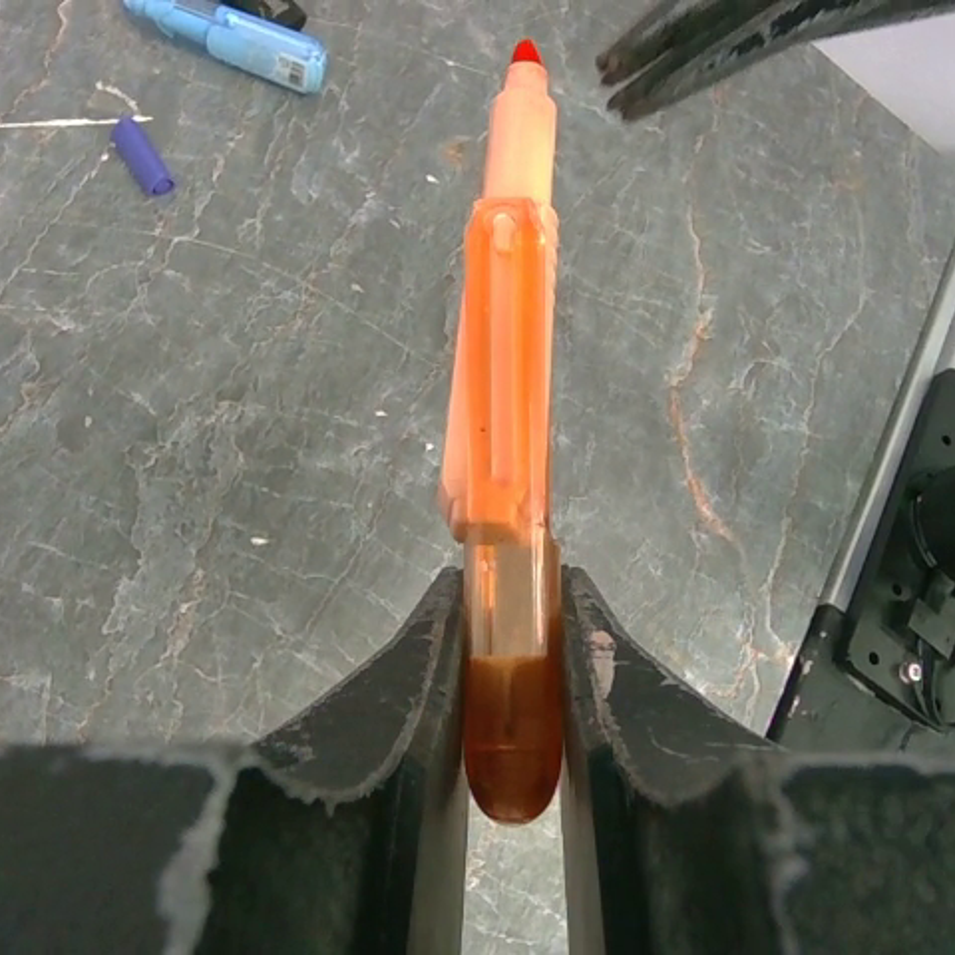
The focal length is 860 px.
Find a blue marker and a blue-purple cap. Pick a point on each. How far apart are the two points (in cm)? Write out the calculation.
Blue marker: pixel (251, 44), depth ~ 36.6 cm
Blue-purple cap: pixel (142, 158), depth ~ 34.3 cm
Offset in the image plane ~ 6.8 cm
Depth offset = 36.6 - 34.3 = 2.3 cm
Distance = sqrt(offset in the image plane**2 + depth offset**2) = sqrt(6.8**2 + 2.3**2) = 7.2 cm
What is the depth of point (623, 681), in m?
0.093
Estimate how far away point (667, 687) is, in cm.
9.2
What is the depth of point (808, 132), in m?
0.518
